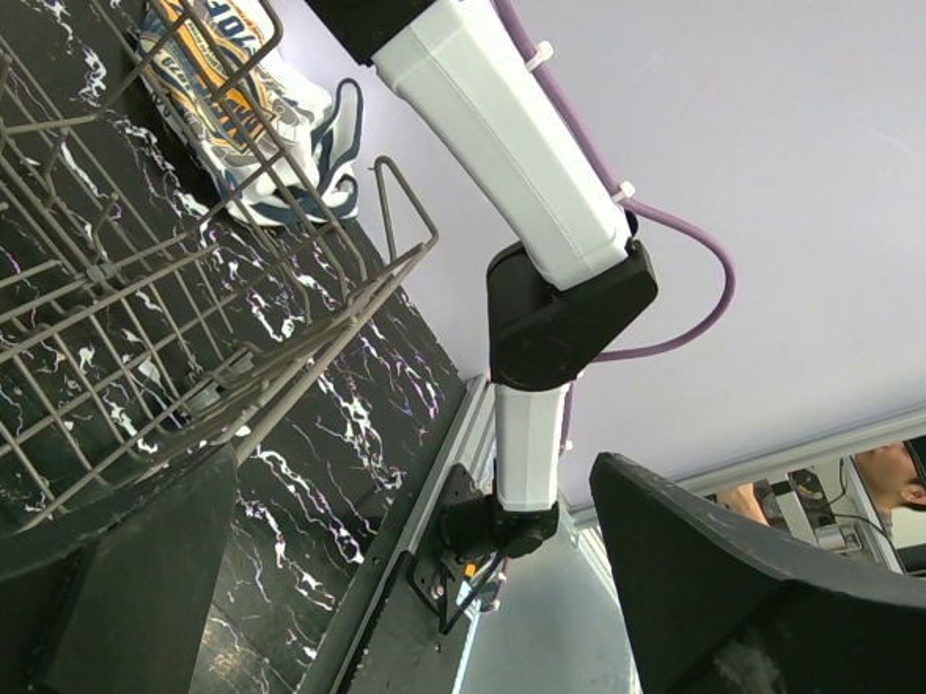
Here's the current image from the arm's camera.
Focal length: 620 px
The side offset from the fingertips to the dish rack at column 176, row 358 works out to 0.201 meters to the left.
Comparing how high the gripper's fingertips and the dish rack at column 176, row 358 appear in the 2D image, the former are lower.
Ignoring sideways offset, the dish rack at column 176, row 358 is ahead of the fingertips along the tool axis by 0.254 meters.
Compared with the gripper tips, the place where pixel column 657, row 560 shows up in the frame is lower.
